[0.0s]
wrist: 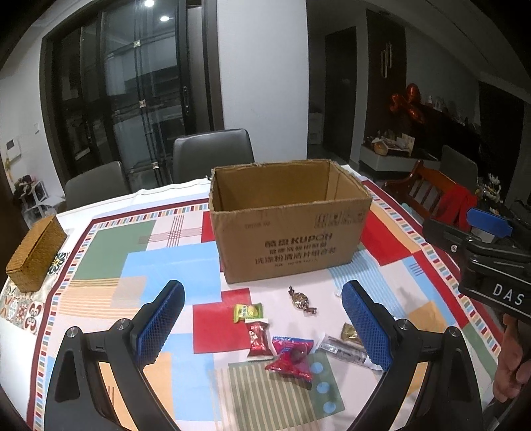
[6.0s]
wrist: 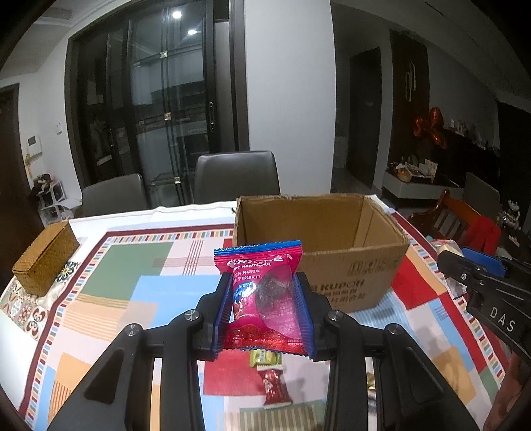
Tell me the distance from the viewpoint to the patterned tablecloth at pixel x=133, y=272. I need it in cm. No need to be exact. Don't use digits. Thirty-nine centimetres.
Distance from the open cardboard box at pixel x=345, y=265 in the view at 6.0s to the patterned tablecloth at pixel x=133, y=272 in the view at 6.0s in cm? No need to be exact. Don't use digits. Forty-four centimetres.
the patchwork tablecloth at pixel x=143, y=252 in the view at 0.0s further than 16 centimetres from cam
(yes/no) Yes.
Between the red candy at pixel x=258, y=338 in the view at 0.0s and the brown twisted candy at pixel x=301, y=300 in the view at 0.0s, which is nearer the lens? The red candy.
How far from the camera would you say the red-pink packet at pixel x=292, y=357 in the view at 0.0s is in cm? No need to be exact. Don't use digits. Twenty-one centimetres.
